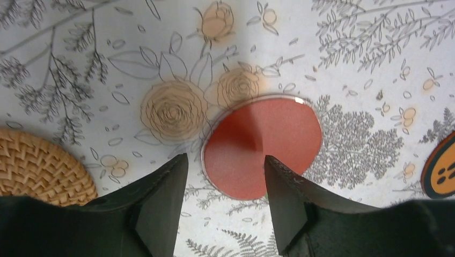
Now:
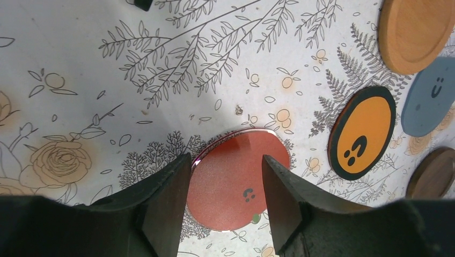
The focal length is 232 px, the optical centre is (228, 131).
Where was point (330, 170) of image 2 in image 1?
[418, 181]
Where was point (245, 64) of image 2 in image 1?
[406, 55]
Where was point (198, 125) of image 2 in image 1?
[345, 96]
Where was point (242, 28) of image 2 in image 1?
[421, 20]
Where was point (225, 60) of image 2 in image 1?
[393, 46]
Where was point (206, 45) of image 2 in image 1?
[387, 26]
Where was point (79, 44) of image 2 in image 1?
out of view
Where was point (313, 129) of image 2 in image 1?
[425, 136]
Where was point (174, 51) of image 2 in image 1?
[361, 22]
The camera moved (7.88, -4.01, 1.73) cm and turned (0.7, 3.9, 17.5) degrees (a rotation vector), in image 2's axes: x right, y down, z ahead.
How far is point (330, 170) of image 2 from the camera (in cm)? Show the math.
Same point in image 1: (418, 181)
Lens distortion: small
Without the rotation = (418, 181) rotated by (-0.7, -3.9, -17.5) degrees = (400, 127)
Parallax in x = 400 - 330 = 70 px
Pixels from centre = 400 - 228 = 172 px
Depth = (focal length * move right - pixels from centre * move ahead) / parallax = (232 * 7.88 - 172 * 1.73) / 70 = (1828.16 - 297.56) / 70 = 1530.6 / 70 = 21.9 cm
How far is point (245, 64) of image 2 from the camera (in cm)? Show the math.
Same point in image 1: (406, 55)
Lens distortion: small
Without the rotation = (406, 55) rotated by (-0.7, -3.9, -17.5) degrees = (353, 16)
Parallax in x = 353 - 245 = 108 px
Pixels from centre = 353 - 228 = 125 px
Depth = (focal length * move right - pixels from centre * move ahead) / parallax = (232 * 7.88 - 125 * 1.73) / 108 = (1828.16 - 216.25) / 108 = 1611.91 / 108 = 14.9 cm
